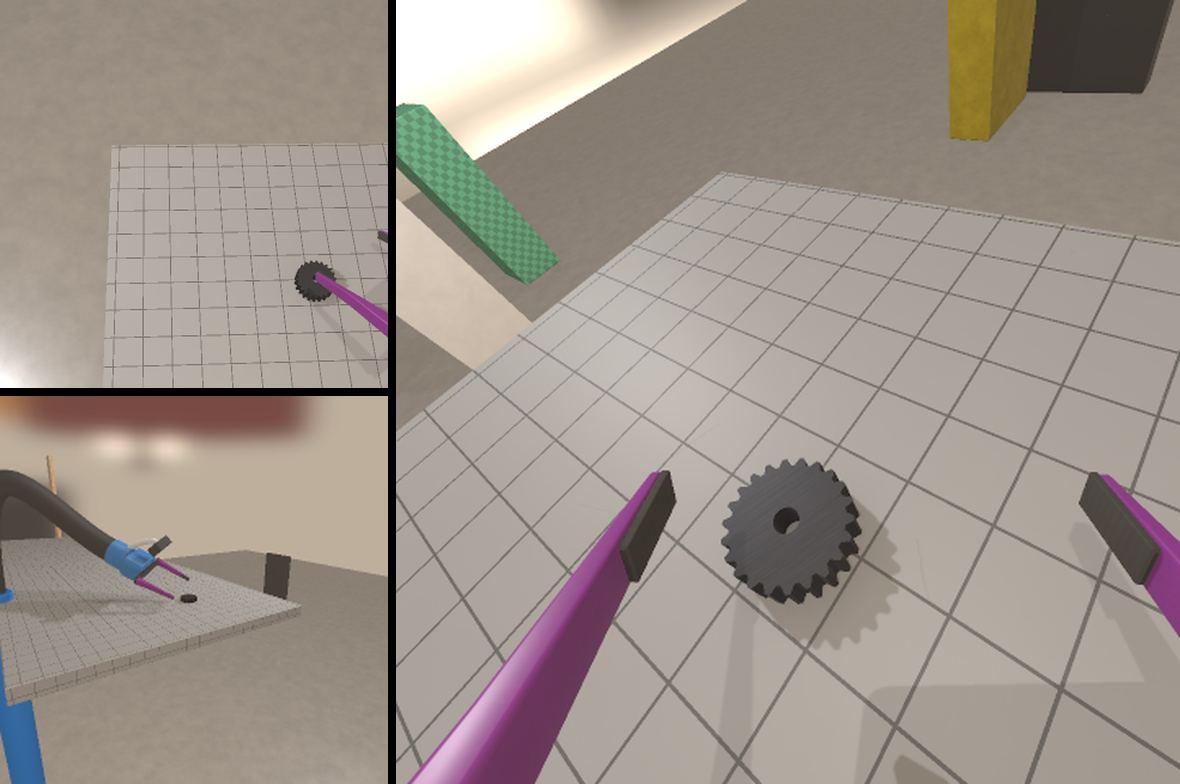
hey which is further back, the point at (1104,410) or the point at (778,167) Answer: Farther: the point at (778,167)
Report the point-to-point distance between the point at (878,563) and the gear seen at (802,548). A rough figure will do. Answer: Somewhere around 1 inch.
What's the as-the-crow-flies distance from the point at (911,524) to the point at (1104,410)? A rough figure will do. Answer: I'd say 3 inches.
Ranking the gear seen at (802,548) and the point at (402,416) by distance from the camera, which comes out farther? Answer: The point at (402,416), by depth.
